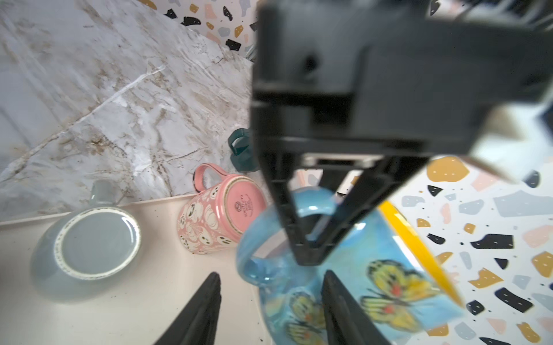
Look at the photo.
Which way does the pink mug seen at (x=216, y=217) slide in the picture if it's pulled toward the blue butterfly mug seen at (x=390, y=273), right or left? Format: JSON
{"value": "right"}
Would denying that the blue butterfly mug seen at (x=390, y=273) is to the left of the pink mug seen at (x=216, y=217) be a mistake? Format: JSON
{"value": "no"}
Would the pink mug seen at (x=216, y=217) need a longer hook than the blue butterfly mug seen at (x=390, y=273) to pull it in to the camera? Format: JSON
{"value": "yes"}
